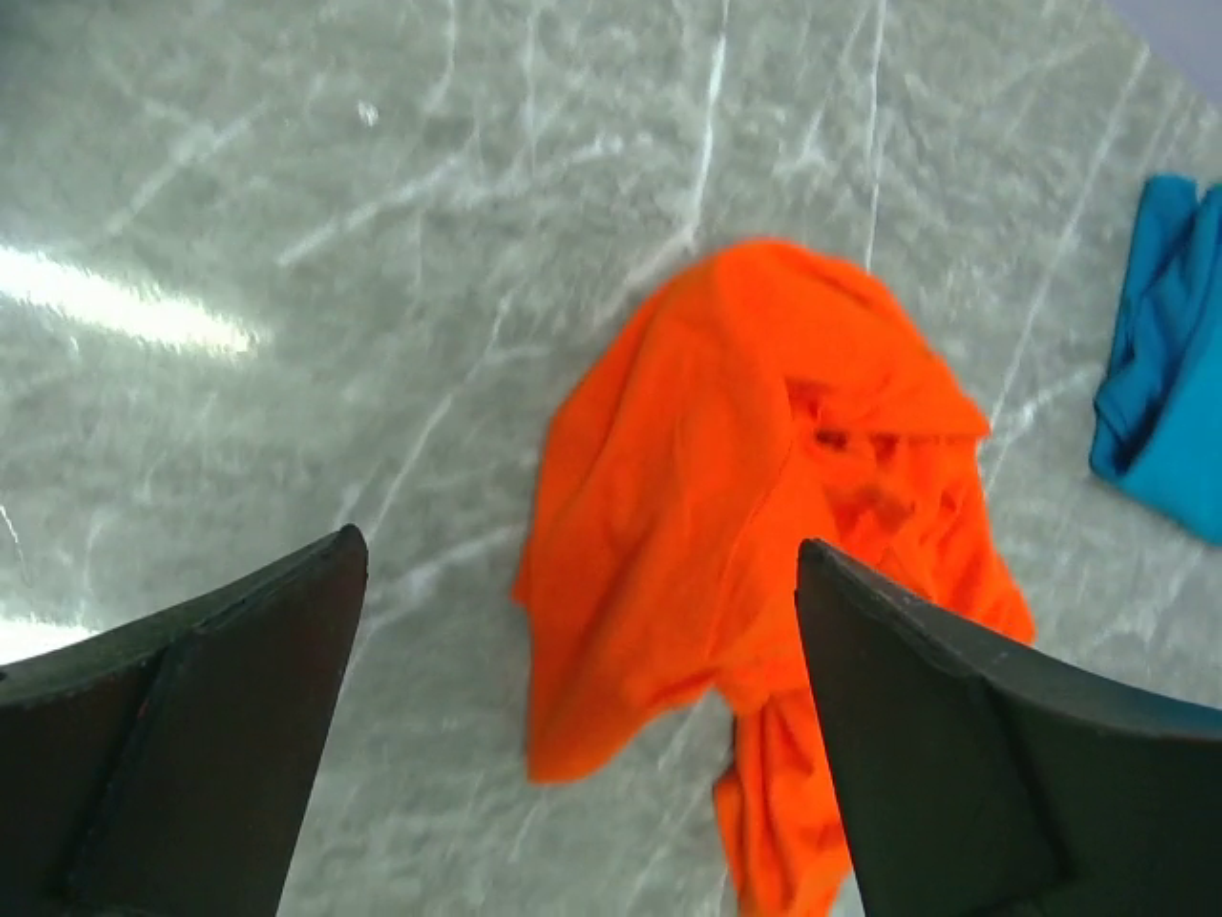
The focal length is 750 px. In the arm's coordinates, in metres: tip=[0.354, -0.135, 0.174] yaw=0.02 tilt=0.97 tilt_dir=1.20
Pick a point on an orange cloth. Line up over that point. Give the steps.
Orange cloth: pixel (770, 409)
Where the gripper would land: (395, 500)
Gap right in the image ≈ 0.123 m
Gap up in the image ≈ 0.037 m
Image right, in the arm's axes = (cos(yaw), sin(yaw)) = (cos(0.02), sin(0.02)) = (1.000, 0.020)
Image up, in the arm's axes = (-sin(yaw), cos(yaw)) = (-0.020, 1.000)
Move = gap right × image right + gap up × image up = 0.123 × (1.000, 0.020) + 0.037 × (-0.020, 1.000) = (0.122, 0.039) m
New position = tip + move = (0.354, -0.135) + (0.122, 0.039) = (0.476, -0.096) m
Distance to move = √(0.122² + 0.039²) = 0.128 m
Lined up to begin with (within 0.02 m)? 0.128 ≥ 0.02, so no
